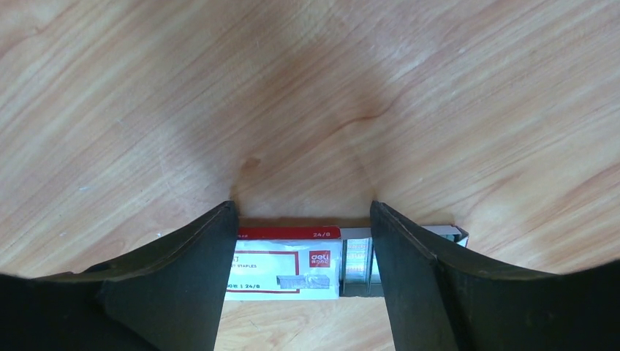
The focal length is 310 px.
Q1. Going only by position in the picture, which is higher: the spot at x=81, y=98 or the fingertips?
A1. The spot at x=81, y=98

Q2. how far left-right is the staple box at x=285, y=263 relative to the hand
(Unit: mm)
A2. Left: 4 mm

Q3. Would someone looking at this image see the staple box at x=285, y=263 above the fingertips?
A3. No

